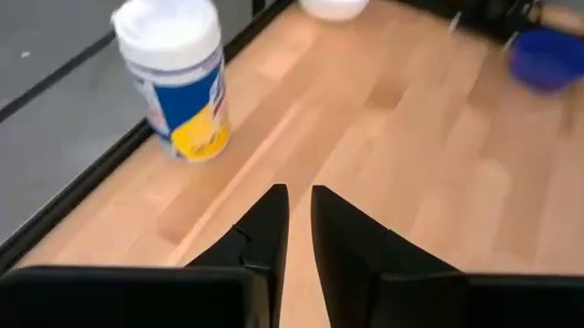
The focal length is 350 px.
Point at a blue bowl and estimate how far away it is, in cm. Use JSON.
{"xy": [553, 57], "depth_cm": 63.6}
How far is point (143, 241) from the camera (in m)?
0.430
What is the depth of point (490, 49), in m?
0.657
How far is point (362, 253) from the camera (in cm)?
6.4
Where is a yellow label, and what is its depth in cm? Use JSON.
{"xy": [201, 135], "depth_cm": 44.6}
